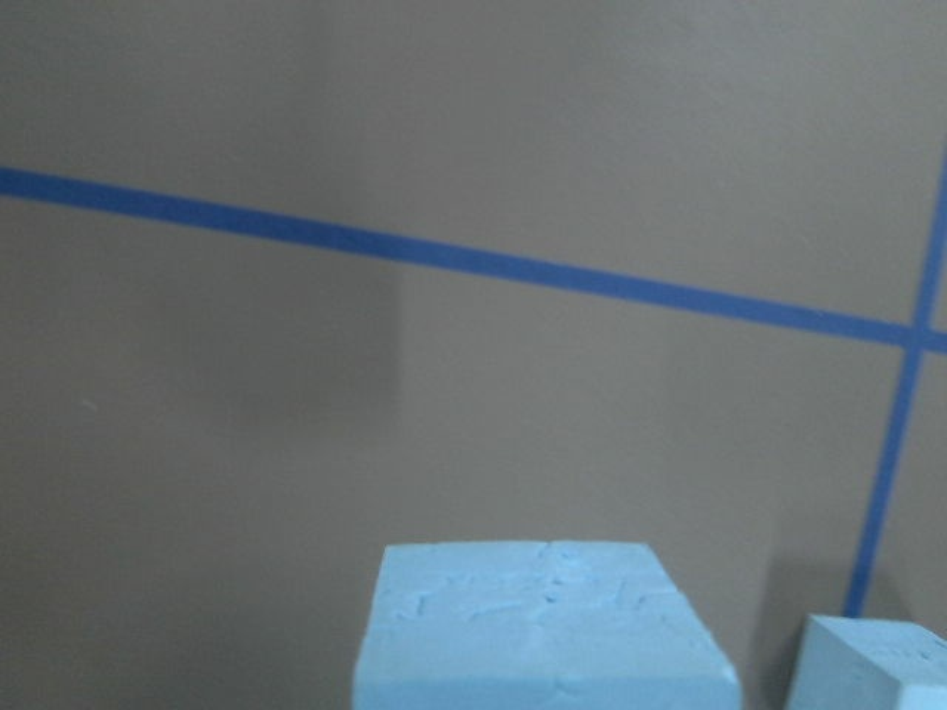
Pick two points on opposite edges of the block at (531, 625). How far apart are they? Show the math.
Actual span ~ 5.7 cm
Edge pixels: (369, 625), (702, 625)
Span in pixels = 702 - 369 = 333 px
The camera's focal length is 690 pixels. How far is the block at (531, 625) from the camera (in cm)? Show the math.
Distance from the camera = focal length * actual span / span in pixels = 690 * 5.7 / 333 = 11.8 cm
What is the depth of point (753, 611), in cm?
30.7
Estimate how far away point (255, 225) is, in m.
0.258
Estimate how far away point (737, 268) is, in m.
0.288
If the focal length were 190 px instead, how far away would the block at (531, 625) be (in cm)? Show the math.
Distance from the camera = focal length * actual span / span in pixels = 190 * 5.7 / 333 = 3.3 cm
